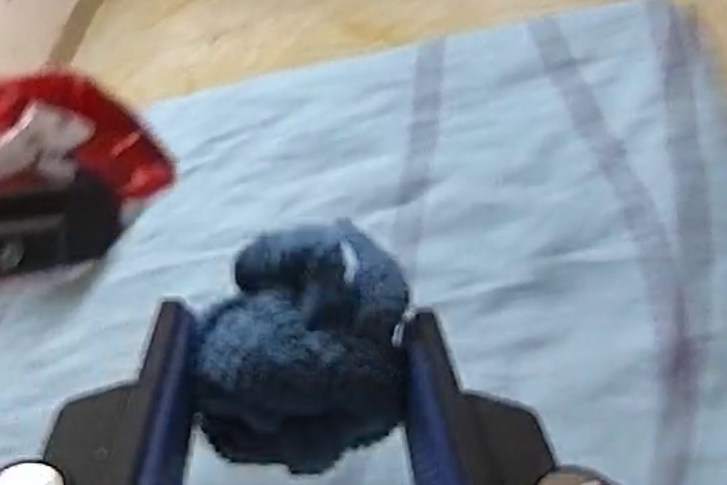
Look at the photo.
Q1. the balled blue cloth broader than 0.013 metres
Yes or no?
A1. Yes

